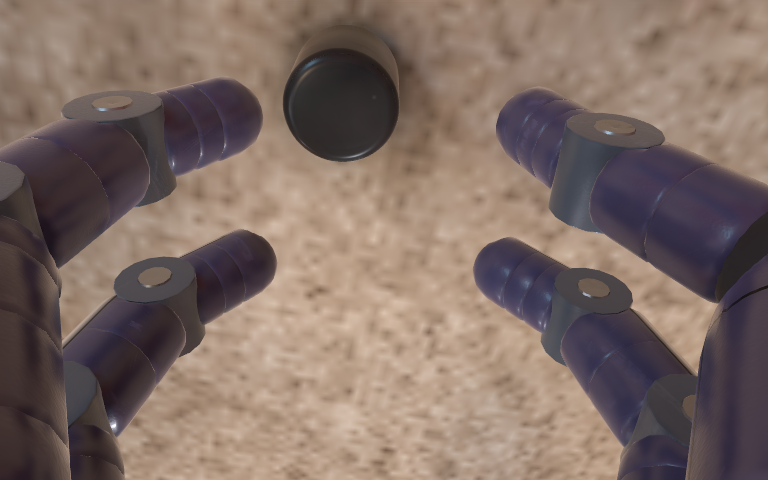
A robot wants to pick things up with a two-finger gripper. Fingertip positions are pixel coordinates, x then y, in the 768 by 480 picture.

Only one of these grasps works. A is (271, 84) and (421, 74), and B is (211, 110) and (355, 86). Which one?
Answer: A

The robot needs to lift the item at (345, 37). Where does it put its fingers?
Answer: [[267, 68], [421, 100]]

